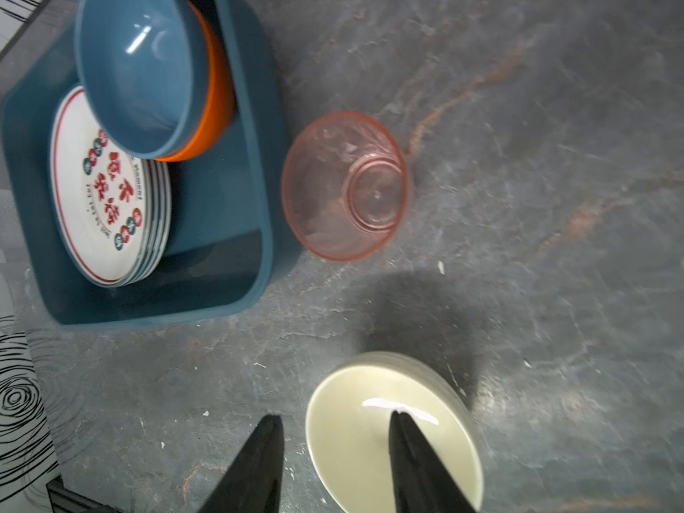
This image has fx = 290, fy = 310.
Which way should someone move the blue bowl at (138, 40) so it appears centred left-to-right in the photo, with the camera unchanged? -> Right
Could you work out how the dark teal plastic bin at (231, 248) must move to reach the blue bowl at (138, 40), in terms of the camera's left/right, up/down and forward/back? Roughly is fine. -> 5 cm left, 15 cm up, 7 cm back
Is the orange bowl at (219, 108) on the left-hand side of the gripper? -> Yep
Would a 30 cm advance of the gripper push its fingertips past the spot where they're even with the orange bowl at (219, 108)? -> Yep
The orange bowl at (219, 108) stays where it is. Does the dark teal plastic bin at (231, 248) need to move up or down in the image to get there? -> Up
